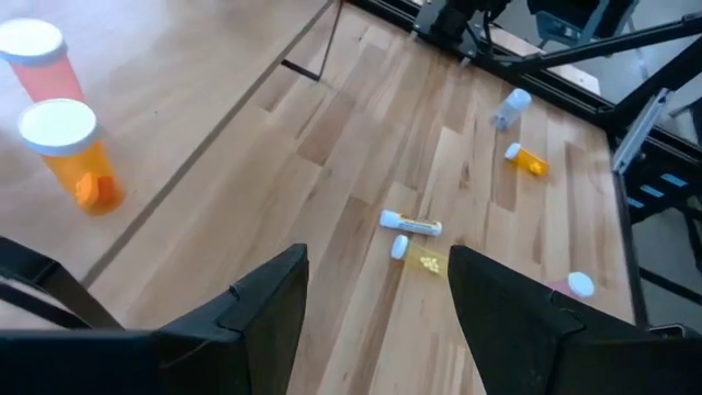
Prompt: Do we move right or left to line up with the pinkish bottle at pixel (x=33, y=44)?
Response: left

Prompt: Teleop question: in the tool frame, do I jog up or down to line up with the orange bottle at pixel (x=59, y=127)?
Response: up

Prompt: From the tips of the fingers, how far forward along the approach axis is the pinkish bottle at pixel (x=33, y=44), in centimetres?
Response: 8.0 cm

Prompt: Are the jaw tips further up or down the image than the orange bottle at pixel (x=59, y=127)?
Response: down

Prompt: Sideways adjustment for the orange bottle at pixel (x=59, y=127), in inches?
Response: left: 5.2 in

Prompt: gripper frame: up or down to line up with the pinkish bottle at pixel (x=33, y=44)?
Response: up

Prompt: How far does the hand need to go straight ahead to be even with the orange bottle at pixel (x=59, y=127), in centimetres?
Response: 4.9 cm

